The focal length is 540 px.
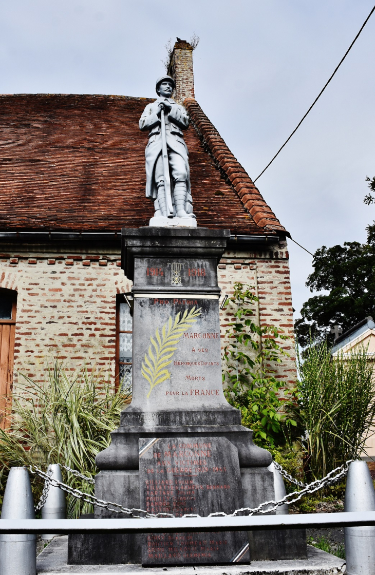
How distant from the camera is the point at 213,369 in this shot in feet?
14.9

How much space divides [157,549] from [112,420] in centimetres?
350

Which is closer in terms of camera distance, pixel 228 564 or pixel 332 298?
pixel 228 564

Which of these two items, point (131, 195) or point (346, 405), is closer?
point (346, 405)

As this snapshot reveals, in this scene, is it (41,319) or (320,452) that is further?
(41,319)

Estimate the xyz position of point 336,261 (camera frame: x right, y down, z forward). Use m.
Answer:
(10.55, -1.87, 37.94)

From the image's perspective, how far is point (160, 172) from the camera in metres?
5.61

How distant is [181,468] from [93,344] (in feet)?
18.2

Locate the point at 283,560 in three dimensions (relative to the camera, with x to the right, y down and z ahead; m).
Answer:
(0.66, 1.88, 3.69)

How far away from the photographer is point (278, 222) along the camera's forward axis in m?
10.1

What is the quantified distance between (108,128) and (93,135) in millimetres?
639

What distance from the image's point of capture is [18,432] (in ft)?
24.8

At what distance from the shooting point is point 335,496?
7062mm

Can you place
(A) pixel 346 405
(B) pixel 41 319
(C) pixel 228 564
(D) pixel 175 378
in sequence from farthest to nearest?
(B) pixel 41 319 > (A) pixel 346 405 > (D) pixel 175 378 > (C) pixel 228 564

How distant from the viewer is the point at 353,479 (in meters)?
3.49

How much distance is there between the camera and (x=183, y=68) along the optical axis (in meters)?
15.4

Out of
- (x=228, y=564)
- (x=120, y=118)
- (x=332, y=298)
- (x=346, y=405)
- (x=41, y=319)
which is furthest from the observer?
(x=332, y=298)

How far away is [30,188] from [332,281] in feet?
96.5

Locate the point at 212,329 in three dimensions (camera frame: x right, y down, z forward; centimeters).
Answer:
(22, 37, 464)

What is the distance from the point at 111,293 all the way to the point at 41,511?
190 inches

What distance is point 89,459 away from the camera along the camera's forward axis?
20.6ft

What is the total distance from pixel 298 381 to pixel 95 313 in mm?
3622

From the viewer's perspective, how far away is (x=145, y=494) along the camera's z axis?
3.77 m
